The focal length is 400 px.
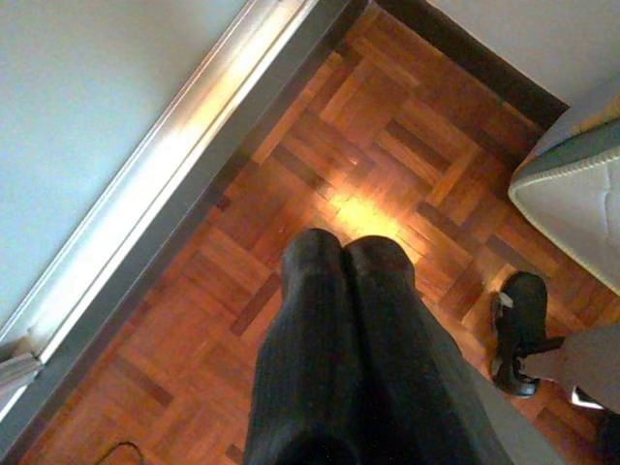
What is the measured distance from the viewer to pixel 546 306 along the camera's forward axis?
2.168ft

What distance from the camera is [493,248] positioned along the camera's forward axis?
66.0cm

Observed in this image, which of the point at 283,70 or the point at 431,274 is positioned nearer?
the point at 283,70

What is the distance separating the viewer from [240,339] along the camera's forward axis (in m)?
0.672

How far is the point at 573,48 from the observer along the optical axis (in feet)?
1.507

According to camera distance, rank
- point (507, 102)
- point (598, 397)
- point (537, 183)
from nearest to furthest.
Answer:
point (598, 397)
point (537, 183)
point (507, 102)

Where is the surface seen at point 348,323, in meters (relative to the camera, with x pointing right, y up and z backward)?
(0.006, -0.015, -0.067)

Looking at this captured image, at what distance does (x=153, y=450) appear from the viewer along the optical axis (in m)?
0.676

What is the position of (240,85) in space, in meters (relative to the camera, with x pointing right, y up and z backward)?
(-0.092, 0.190, -0.506)

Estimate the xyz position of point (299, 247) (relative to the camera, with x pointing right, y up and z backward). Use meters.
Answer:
(-0.003, -0.003, -0.092)

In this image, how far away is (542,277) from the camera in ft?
2.166

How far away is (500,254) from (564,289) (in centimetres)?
12.1

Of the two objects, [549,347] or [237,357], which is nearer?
[549,347]

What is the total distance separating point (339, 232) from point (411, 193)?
5.40 inches

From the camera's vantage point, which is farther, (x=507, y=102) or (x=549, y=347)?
(x=507, y=102)

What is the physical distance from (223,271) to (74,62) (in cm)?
42.5

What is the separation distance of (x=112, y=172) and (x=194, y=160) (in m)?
0.101

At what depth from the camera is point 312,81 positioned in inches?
25.18

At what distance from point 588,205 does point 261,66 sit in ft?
1.414

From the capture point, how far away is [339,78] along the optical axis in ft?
2.132

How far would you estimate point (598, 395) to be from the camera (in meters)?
0.436

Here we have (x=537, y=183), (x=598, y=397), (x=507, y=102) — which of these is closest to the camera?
(x=598, y=397)

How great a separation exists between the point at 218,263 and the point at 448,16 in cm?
52.3
